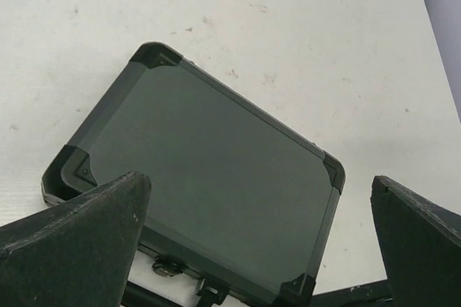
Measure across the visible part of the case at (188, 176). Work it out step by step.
True size ~ 31.3 cm
Edges: (89, 113), (320, 259)
Size in pixels = sqrt((320 - 89)**2 + (259 - 113)**2) = 273 px
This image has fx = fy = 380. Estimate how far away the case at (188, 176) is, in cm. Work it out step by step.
Depth = focal length * true size / size in pixels = 380 * 31.3 / 273 = 43.6 cm
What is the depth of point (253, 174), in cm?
46.0
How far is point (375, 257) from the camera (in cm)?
64.0
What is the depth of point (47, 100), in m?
0.46
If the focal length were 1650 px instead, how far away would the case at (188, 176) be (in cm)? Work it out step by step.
Depth = focal length * true size / size in pixels = 1650 * 31.3 / 273 = 189.2 cm
